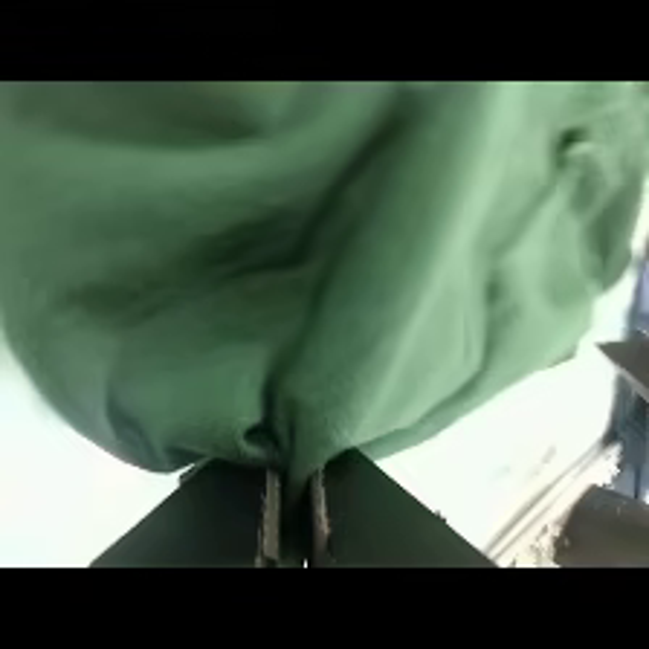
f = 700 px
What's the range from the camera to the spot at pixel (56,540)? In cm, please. ~19.5 centimeters
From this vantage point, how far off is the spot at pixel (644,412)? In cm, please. ~66.2 centimeters
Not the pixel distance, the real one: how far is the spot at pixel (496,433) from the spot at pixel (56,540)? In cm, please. ~30.3 centimeters
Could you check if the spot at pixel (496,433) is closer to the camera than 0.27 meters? nope
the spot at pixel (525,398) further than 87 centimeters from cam nope
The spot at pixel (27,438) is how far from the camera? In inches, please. ~7.1 inches
